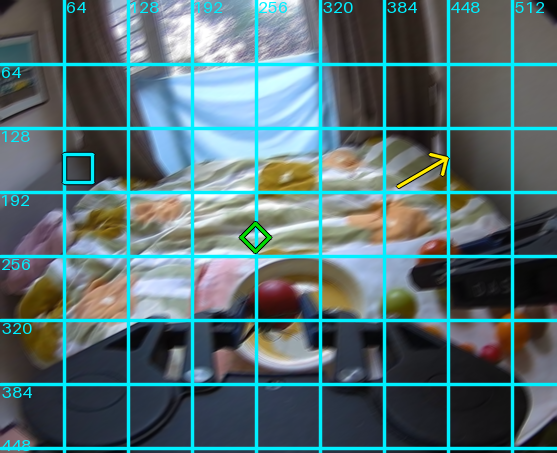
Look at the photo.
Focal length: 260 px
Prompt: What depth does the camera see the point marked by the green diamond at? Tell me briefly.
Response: That's 33.8 in.

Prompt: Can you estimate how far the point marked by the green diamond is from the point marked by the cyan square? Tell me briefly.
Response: Looks like 45.7 in.

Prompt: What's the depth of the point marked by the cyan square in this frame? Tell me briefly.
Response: The depth is 44.4 in.

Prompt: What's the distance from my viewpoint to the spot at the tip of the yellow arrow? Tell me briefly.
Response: About 47.5 in from the camera.

